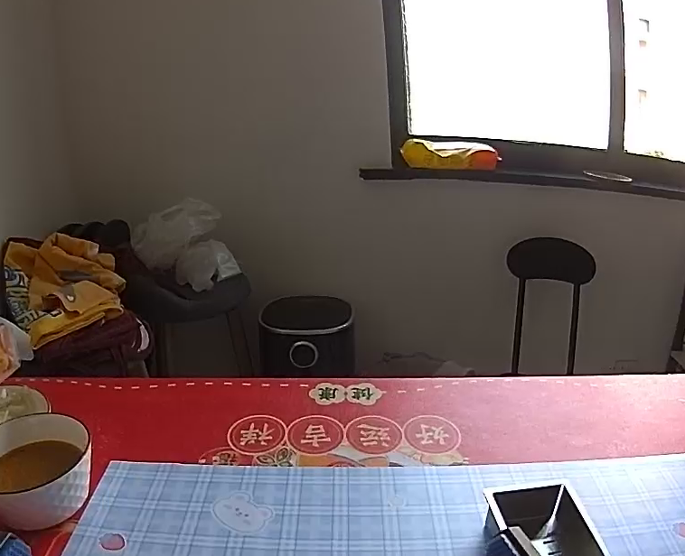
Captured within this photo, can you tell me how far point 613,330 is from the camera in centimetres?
154.5

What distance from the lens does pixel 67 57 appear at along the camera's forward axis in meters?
1.284

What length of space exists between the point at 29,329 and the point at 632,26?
178.1cm

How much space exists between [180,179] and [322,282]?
0.462m

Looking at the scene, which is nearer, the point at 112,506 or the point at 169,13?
the point at 112,506

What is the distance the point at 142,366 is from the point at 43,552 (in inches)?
22.81

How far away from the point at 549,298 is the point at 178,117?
1.093 metres

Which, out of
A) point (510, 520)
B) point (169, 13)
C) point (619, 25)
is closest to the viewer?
point (510, 520)

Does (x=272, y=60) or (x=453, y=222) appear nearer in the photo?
(x=272, y=60)

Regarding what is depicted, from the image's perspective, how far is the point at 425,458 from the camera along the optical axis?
2.033 feet

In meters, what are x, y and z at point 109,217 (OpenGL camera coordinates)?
(-0.620, 0.181, -1.412)

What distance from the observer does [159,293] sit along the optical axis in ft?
3.759

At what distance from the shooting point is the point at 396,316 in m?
1.514

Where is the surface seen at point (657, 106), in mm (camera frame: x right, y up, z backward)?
(999, 571, -1498)

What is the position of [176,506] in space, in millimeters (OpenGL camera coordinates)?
(-171, -239, -528)

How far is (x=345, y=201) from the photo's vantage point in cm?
142.8

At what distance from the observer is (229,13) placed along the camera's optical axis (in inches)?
50.62

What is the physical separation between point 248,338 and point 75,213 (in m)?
0.589

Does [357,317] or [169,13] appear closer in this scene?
[169,13]

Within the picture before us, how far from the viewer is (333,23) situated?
1.307m

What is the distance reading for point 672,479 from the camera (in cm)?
55.9

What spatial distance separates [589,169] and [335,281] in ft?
2.745

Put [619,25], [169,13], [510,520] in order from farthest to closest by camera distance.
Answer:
[619,25]
[169,13]
[510,520]
